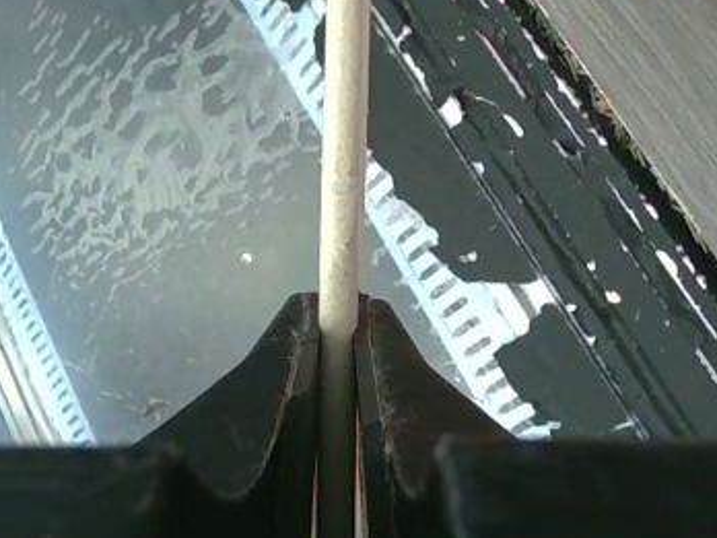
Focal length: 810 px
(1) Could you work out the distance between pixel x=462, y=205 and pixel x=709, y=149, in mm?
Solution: 116 mm
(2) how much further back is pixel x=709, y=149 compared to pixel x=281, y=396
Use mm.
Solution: 222 mm
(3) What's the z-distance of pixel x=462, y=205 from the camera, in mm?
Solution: 390 mm
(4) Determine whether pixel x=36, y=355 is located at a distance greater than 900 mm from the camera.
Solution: no
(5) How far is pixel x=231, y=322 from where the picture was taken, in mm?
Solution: 508 mm
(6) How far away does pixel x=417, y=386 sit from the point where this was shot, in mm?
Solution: 99 mm
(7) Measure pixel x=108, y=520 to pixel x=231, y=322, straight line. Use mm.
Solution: 480 mm
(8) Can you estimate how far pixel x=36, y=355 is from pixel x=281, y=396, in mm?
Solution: 635 mm
